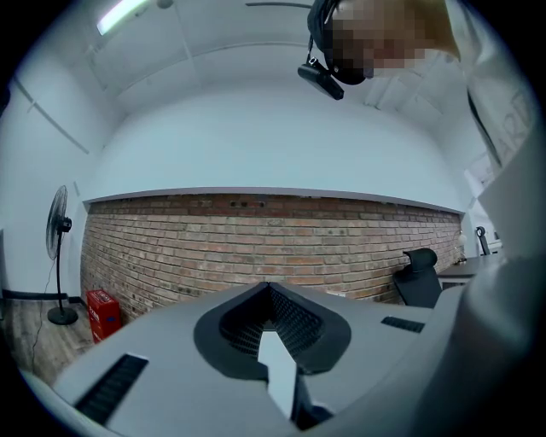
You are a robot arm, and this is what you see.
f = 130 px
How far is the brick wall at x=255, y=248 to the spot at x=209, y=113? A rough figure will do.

1342 mm.

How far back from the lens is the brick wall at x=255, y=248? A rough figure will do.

791 mm.

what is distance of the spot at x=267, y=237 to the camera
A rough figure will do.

813 mm.

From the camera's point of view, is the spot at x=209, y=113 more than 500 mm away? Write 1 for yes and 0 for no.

1

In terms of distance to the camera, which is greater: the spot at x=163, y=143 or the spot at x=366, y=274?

The spot at x=163, y=143.

